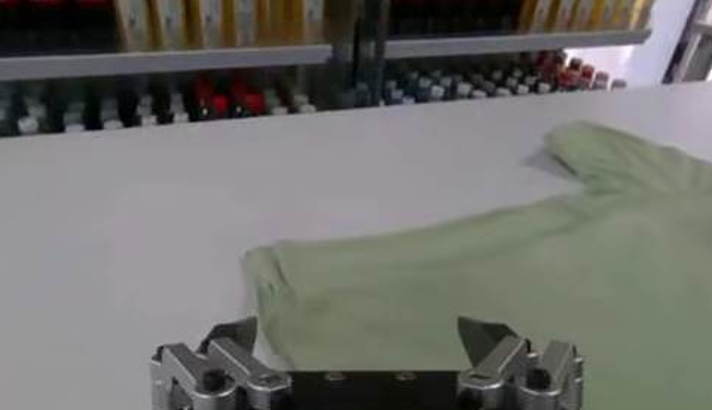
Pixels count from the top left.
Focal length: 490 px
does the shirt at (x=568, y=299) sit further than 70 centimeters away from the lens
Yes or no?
No
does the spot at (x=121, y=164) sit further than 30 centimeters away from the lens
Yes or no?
Yes
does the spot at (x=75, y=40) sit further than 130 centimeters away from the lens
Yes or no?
No
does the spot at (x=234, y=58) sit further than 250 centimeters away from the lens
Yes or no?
No
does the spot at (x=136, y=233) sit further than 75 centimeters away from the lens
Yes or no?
No
